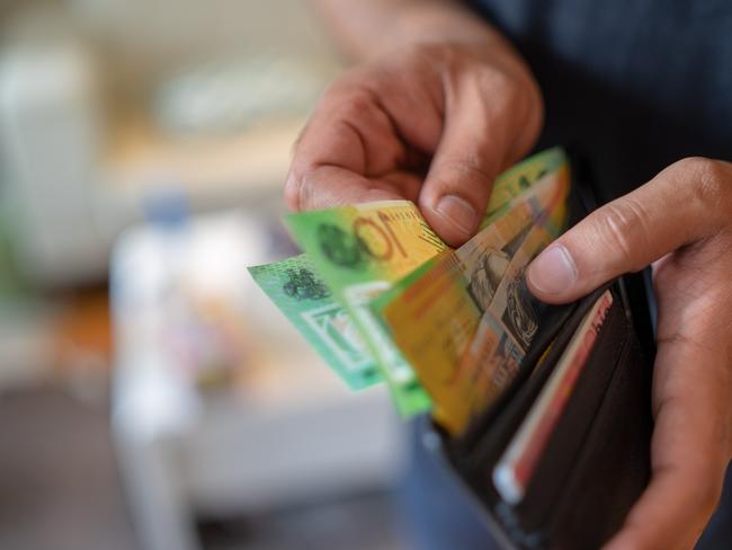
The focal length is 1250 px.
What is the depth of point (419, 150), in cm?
57.6
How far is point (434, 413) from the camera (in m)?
0.401
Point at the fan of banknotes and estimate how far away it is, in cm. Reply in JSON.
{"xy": [422, 293], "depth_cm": 41.4}
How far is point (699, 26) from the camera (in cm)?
53.2
